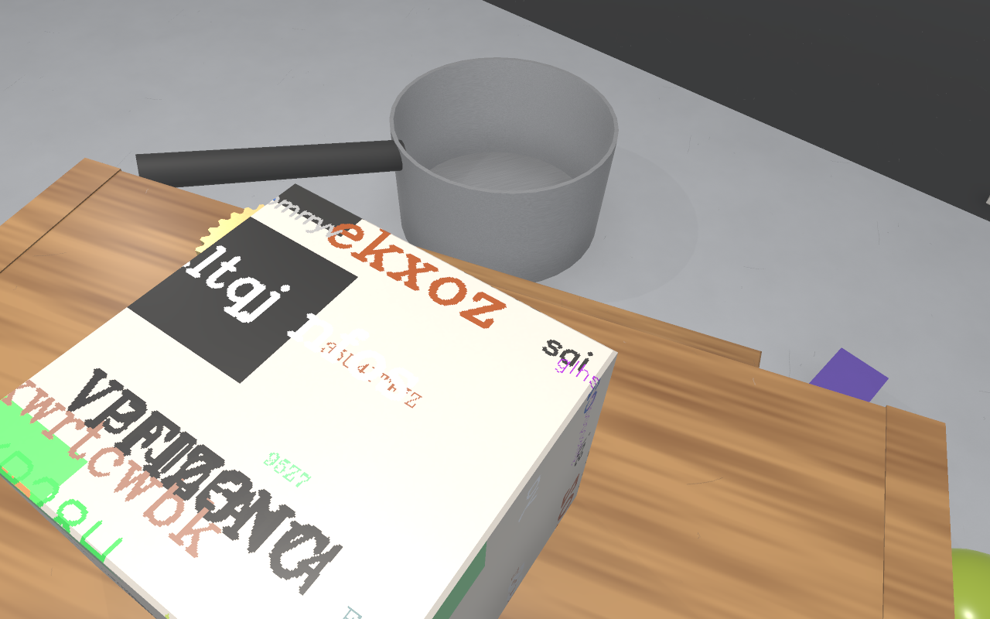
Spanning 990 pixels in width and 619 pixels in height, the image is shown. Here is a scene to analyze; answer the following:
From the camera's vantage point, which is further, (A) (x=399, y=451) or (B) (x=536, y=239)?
(B) (x=536, y=239)

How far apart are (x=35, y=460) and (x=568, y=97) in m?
0.525

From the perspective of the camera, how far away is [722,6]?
7.064 feet

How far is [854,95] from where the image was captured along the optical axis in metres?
1.863

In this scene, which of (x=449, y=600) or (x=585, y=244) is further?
(x=585, y=244)

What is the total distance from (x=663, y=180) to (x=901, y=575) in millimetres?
501

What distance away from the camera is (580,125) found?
58.5 centimetres

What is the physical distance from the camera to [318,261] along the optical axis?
5.66 inches

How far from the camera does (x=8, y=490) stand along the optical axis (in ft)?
0.574

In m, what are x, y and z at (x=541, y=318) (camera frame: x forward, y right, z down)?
(0.136, 0.009, 0.002)

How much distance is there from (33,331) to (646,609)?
187 millimetres

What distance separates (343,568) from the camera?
104 mm

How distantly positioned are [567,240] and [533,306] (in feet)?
1.029

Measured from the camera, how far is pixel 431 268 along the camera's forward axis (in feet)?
0.471

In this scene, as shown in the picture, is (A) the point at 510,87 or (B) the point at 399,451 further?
(A) the point at 510,87

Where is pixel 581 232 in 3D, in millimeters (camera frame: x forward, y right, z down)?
(536, 66, -58)

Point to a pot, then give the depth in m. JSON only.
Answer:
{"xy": [468, 145], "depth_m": 0.633}

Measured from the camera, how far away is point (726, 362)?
8.26 inches
